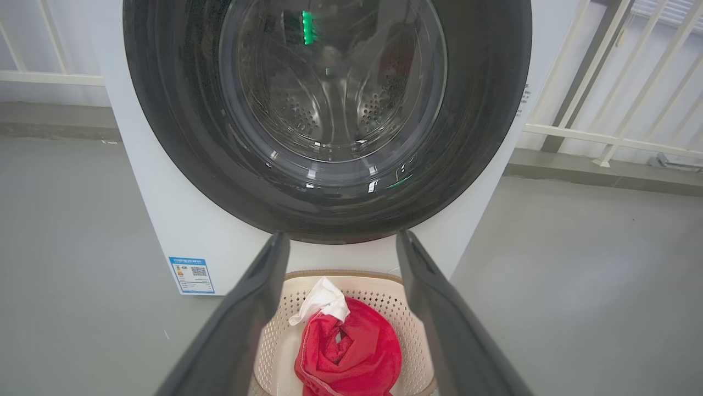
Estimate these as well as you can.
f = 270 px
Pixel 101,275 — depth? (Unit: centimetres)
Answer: The camera is 53.4 centimetres from pixel 101,275.
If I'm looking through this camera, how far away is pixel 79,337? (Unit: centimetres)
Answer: Pixel 79,337 sits about 43.6 centimetres away.
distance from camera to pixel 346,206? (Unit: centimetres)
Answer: About 45.8 centimetres.
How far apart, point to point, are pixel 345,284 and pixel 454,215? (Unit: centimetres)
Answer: 25.0 centimetres or so.
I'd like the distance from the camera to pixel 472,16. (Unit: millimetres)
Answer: 317 millimetres.
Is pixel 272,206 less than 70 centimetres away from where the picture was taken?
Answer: yep
